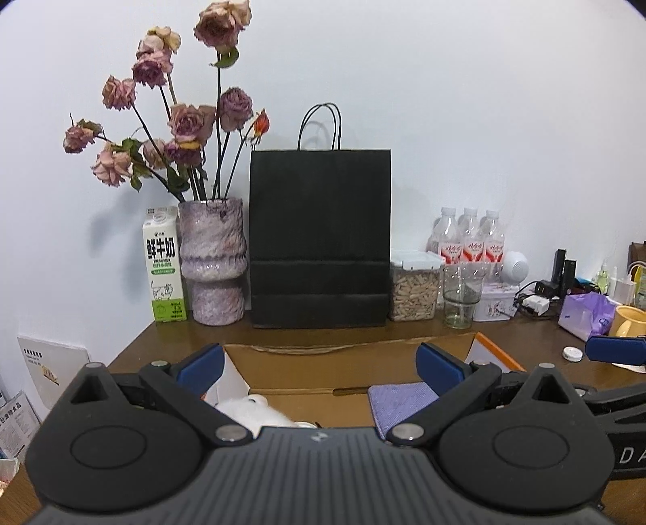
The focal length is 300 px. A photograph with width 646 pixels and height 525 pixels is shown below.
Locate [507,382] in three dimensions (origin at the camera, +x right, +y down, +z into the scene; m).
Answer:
(0.064, 0.038, 0.083)

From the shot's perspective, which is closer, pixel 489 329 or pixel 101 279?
pixel 489 329

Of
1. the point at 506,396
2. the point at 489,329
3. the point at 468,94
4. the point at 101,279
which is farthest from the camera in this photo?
the point at 101,279

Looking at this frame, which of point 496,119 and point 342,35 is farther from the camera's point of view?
point 496,119

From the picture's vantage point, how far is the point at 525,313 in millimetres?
577

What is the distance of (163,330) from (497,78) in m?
0.978

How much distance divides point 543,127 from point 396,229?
0.542 m

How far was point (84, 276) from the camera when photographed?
25.31 inches

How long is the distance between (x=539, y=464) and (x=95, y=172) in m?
0.554

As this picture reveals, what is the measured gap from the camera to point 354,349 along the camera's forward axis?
0.352m

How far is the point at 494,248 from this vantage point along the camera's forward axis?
619 mm

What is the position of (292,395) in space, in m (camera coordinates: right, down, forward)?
(-0.035, 0.158, 0.357)

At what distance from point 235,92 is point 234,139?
0.595 feet

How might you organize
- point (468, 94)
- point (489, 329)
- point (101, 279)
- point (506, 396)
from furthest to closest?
point (101, 279)
point (468, 94)
point (489, 329)
point (506, 396)

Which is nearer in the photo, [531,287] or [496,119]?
[496,119]

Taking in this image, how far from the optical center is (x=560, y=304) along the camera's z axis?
1.996 feet

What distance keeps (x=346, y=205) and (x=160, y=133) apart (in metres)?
0.464

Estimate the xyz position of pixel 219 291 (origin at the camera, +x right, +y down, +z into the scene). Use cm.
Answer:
(-19.1, 4.2, 55.2)

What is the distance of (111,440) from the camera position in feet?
0.150

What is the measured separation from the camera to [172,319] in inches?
22.56

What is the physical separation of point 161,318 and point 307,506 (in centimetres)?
62.5

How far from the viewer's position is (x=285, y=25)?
0.524 metres

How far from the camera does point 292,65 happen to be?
552 millimetres
